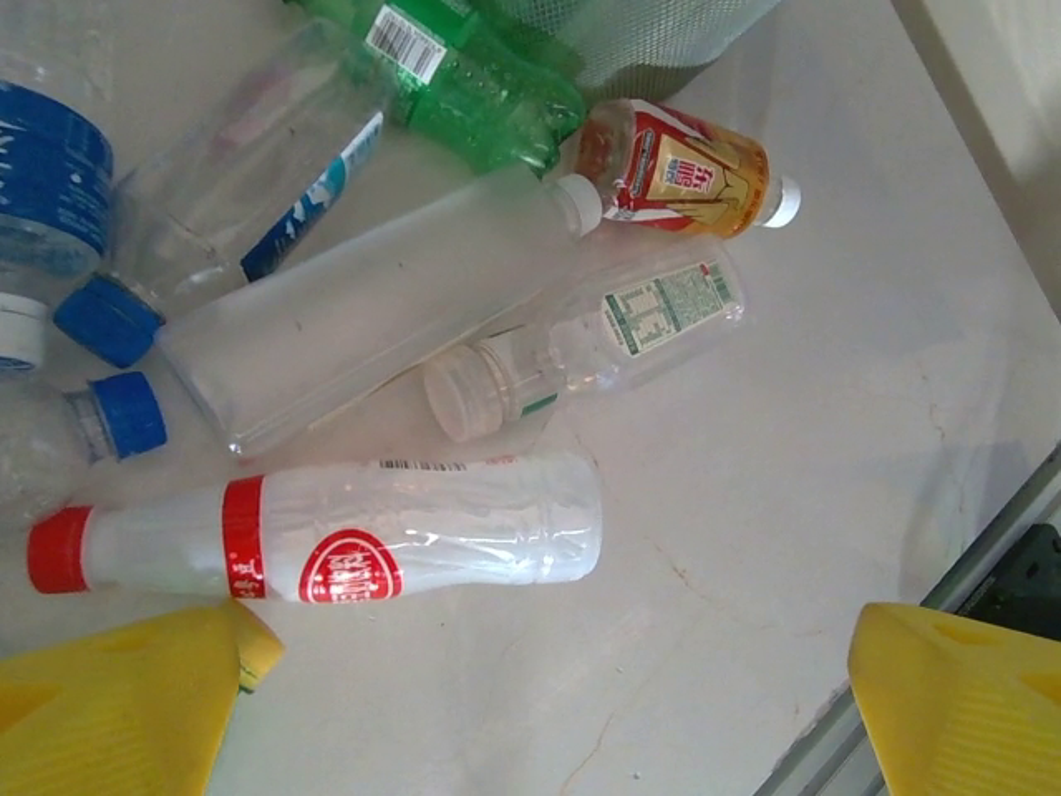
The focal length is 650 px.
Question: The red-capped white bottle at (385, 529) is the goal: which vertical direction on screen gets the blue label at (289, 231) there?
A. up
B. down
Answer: B. down

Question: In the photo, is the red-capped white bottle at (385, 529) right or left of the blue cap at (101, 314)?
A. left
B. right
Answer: B. right

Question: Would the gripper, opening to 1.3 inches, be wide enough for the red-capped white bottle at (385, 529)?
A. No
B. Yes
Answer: A. No

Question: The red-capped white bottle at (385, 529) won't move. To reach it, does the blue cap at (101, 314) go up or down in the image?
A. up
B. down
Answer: B. down

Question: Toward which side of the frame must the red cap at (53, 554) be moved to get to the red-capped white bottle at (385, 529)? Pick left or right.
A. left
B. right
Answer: B. right

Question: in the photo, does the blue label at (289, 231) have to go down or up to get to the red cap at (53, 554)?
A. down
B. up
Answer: A. down

